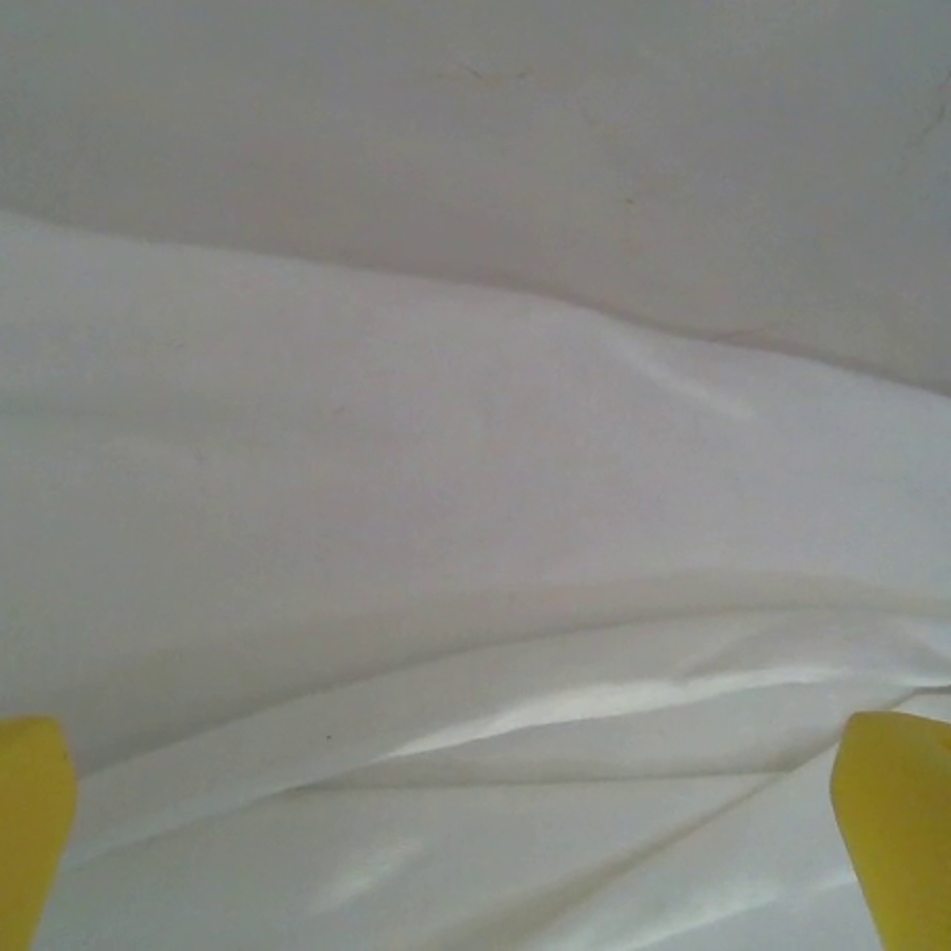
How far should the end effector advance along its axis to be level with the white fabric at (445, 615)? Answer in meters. 0.080 meters.
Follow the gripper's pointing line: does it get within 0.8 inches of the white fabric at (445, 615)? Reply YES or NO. NO.
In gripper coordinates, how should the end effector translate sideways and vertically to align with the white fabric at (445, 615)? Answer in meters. Left: 0.001 meters / down: 0.040 meters.
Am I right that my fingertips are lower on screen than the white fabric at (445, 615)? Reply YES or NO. YES.
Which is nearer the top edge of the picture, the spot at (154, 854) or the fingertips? The fingertips.
